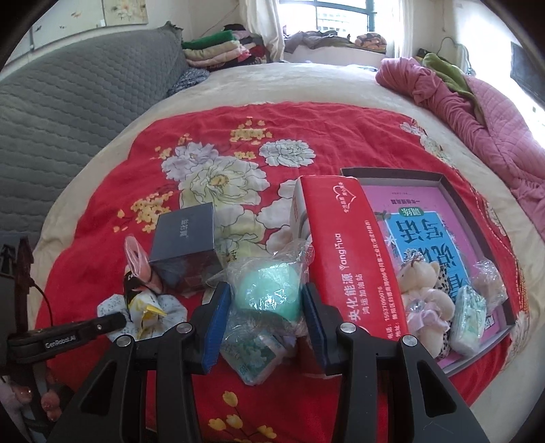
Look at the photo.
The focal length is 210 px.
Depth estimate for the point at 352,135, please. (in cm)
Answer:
42.1cm
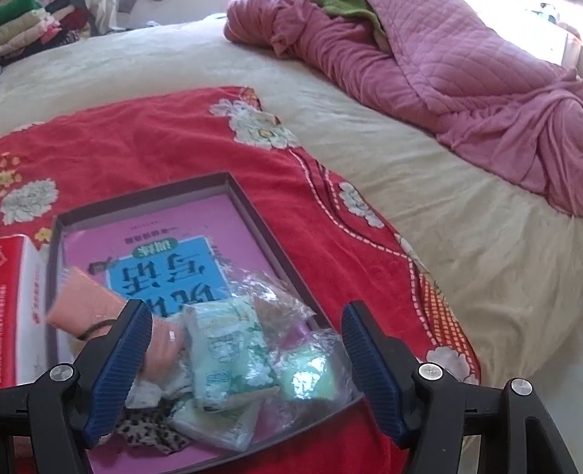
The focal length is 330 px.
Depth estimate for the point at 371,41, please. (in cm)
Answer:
80.3cm
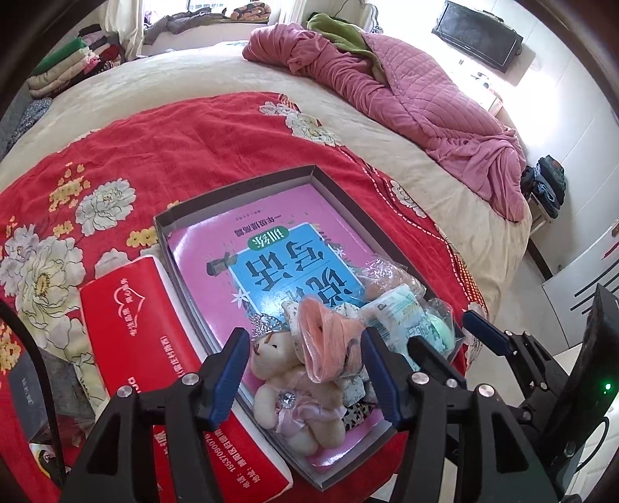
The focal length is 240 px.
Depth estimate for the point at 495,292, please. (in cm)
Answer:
32.4cm
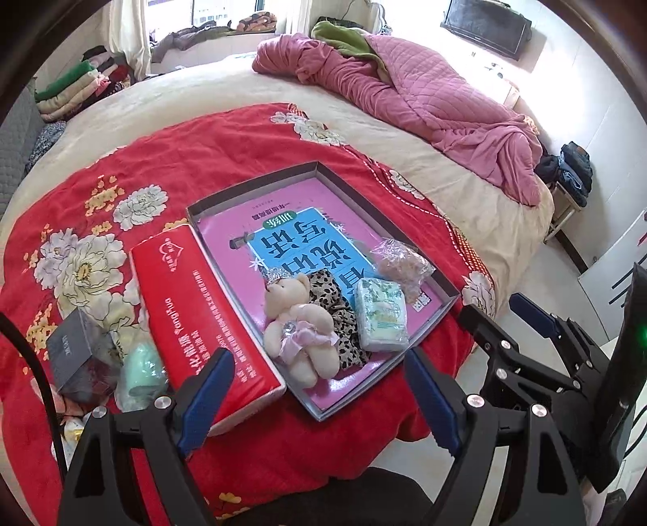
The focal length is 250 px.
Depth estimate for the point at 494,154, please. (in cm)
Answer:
52.8cm
